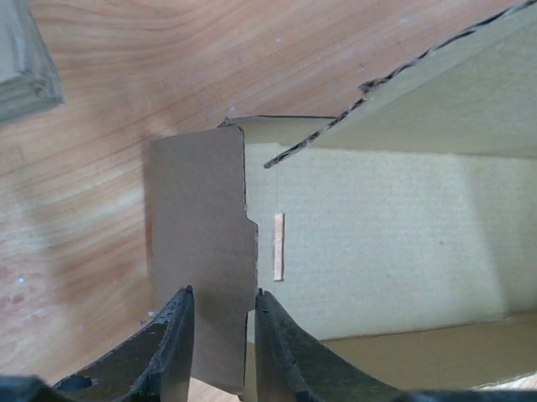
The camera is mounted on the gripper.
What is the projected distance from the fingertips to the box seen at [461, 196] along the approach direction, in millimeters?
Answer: 78 millimeters along the approach axis.
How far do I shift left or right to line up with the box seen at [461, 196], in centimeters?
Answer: Something like 12 centimeters right.
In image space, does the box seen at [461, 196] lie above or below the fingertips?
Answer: In the camera image, the box seen at [461, 196] is above the fingertips.
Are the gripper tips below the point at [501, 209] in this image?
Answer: Yes.
